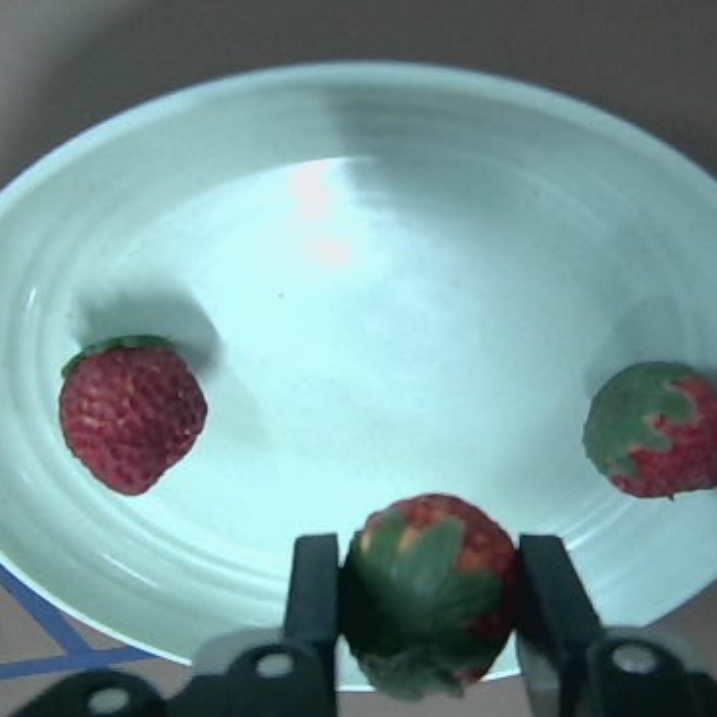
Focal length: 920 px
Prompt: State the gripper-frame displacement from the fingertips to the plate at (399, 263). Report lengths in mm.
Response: left by 5 mm, up by 51 mm, forward by 45 mm

